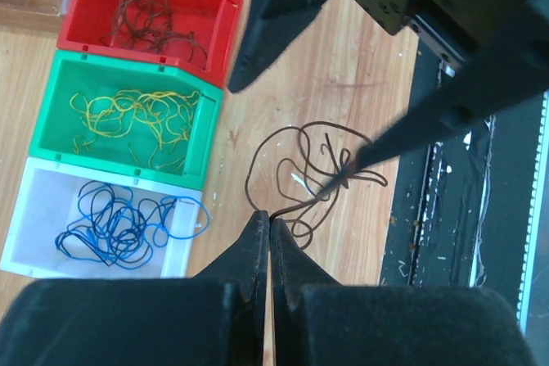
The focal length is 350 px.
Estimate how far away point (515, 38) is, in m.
0.09
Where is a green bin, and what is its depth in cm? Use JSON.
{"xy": [114, 170], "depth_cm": 36.1}
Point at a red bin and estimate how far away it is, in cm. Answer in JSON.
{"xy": [139, 56], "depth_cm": 37.3}
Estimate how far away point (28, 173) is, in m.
0.37
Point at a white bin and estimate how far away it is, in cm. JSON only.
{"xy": [41, 207], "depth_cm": 38.8}
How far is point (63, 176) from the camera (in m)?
0.41
